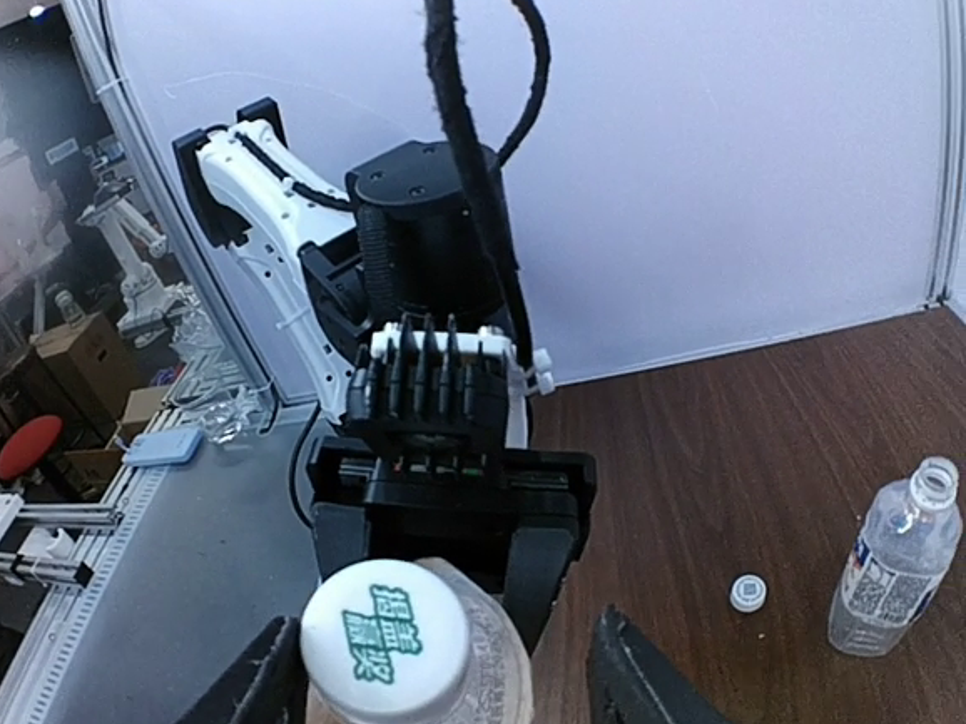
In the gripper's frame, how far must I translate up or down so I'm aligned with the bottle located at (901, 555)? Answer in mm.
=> down 128 mm
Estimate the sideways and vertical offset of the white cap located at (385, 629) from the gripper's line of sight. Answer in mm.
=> left 10 mm, then up 10 mm
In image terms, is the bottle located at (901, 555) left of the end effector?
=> no
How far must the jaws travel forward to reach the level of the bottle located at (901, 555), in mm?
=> 111 mm
